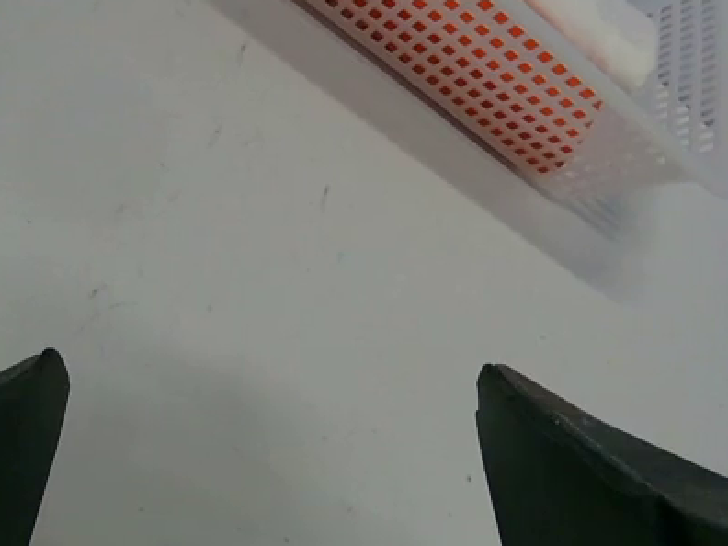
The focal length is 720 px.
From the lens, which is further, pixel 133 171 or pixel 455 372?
pixel 455 372

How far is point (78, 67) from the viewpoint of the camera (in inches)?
12.31

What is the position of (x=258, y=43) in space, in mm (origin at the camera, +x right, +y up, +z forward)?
(-57, 122, 381)

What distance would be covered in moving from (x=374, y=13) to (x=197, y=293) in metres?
0.18

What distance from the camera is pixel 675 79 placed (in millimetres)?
490

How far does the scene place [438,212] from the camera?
42.2 centimetres

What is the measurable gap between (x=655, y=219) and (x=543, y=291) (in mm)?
163

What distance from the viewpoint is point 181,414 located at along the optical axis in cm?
28.8

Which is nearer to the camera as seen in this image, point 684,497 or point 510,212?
point 684,497

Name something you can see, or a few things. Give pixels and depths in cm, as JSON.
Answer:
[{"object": "basket", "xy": [668, 83], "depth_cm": 49.2}]

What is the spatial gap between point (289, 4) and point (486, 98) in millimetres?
123

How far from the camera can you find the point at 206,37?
0.36 meters

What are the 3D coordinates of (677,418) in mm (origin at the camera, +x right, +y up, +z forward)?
(207, -97, 495)

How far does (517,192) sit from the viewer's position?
472 millimetres

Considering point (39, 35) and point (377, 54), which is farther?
point (377, 54)

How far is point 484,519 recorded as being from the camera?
0.37 metres

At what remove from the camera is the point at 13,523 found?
118mm

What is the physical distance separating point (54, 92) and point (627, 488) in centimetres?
29.0
